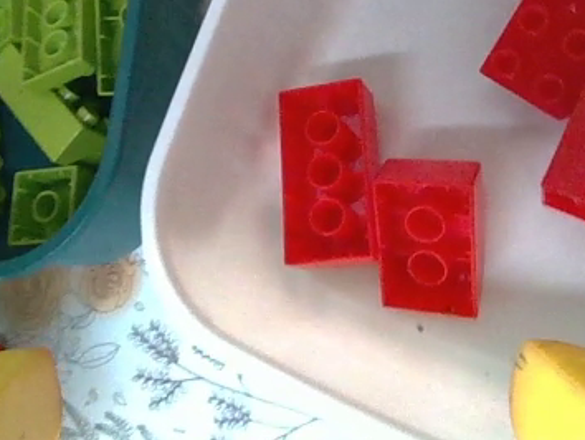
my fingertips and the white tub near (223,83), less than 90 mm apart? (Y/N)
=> N.
